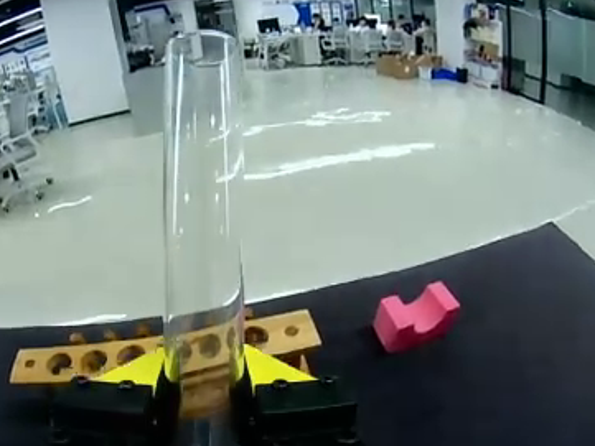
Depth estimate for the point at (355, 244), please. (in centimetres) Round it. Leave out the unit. 185
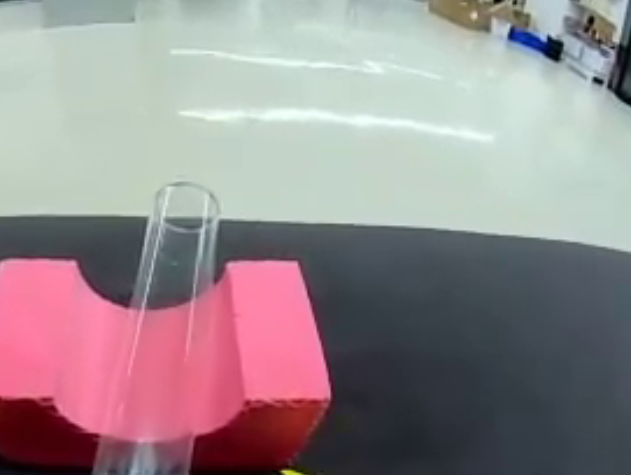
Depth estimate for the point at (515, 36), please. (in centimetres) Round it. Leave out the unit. 521
